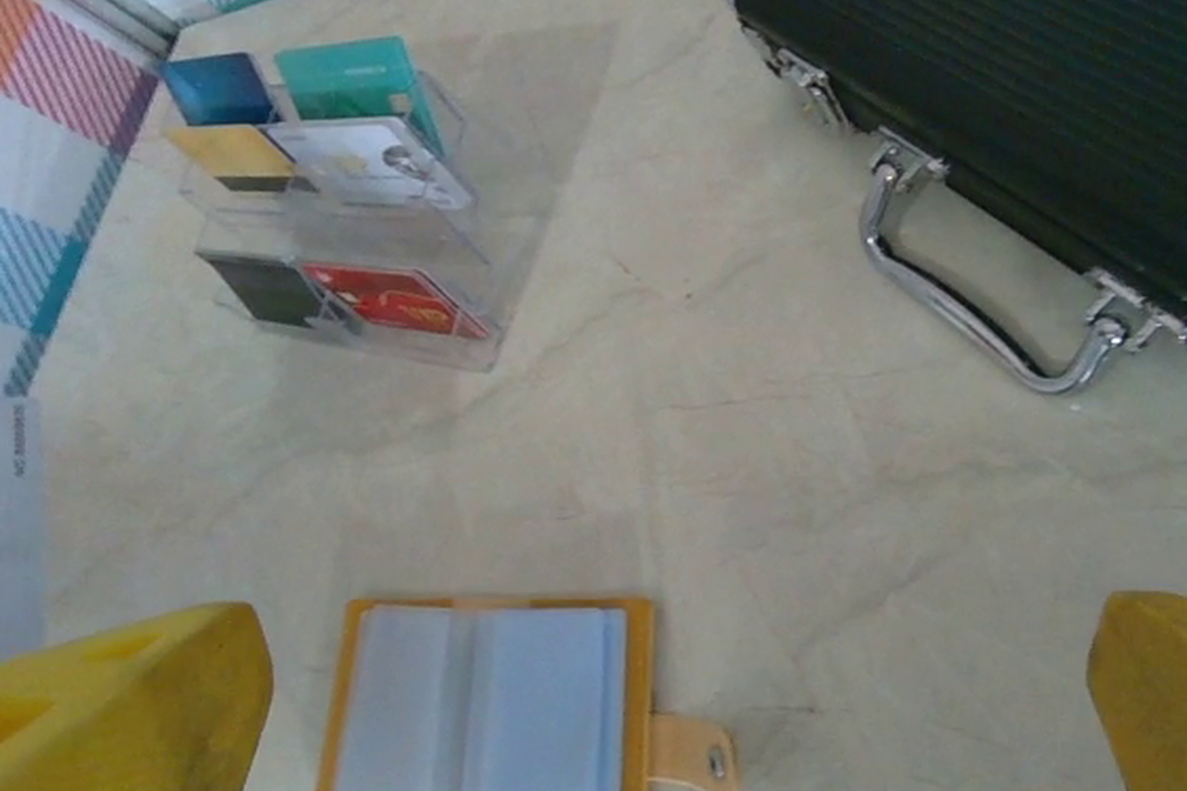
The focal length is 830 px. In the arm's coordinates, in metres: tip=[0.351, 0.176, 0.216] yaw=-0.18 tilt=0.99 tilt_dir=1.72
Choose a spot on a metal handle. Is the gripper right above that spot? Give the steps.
Metal handle: at (895, 184)
Where the gripper would land: (968, 699)
Offset right in the picture ≈ 0.006 m (measured parallel to the ground, though from here the point appears left of the landing spot)
Offset up in the picture ≈ 0.172 m
Picture right, in the arm's axes = (cos(yaw), sin(yaw)) = (cos(-0.18), sin(-0.18)) = (0.984, -0.179)
Picture up, in the arm's axes = (-sin(yaw), cos(yaw)) = (0.179, 0.984)
Move = offset right · picture right + offset up · picture up = 0.006 · (0.984, -0.179) + 0.172 · (0.179, 0.984) = (0.037, 0.168) m
Goal = tip + move = (0.351, 0.176) + (0.037, 0.168) = (0.388, 0.344) m
Length of the move = √(0.037² + 0.168²) = 0.172 m
Lined up (within 0.02 m)? 0.172 ≥ 0.02, so no
